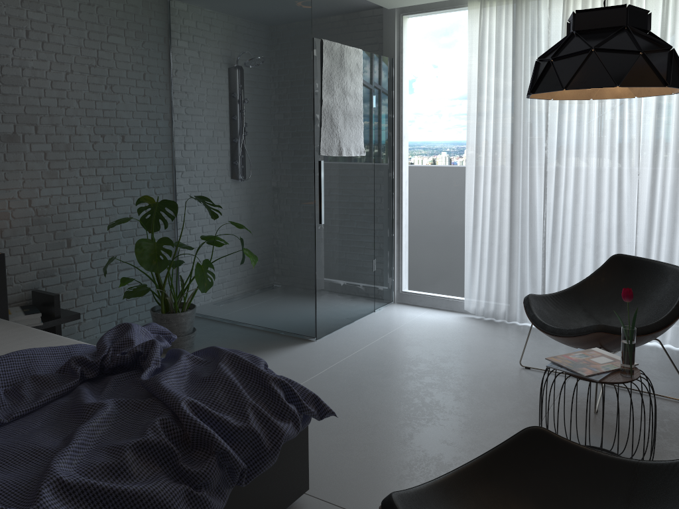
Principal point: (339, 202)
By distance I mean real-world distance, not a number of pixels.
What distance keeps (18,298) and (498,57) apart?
3711 millimetres

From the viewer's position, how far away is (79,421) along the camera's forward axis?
177 centimetres

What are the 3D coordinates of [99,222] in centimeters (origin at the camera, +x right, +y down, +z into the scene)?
(-173, 15, 422)

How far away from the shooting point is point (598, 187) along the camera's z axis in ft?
13.3

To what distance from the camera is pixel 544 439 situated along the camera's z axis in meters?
1.86

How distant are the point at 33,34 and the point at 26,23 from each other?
75 millimetres

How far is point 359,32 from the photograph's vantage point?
518 cm

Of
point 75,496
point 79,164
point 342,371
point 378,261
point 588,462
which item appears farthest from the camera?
point 378,261

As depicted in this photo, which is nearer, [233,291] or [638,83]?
[638,83]

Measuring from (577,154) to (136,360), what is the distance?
3.24m

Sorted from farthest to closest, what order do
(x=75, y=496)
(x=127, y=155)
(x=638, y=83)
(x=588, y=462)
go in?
1. (x=127, y=155)
2. (x=638, y=83)
3. (x=588, y=462)
4. (x=75, y=496)

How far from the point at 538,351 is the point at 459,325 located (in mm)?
701

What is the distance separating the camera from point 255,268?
4.39 metres

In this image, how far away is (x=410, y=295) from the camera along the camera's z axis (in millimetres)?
5052

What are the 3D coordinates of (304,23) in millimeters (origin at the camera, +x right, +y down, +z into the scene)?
(-240, -1212, 3968)

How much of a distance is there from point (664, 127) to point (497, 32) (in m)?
1.33

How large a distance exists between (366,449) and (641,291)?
194 centimetres

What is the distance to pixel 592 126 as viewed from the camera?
4106 mm

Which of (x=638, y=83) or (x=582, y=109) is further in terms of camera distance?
(x=582, y=109)

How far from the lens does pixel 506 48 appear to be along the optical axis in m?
4.36

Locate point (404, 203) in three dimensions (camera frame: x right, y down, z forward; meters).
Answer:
(0.56, 0.01, 5.07)

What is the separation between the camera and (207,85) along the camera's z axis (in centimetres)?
450

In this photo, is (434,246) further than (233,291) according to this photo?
Yes
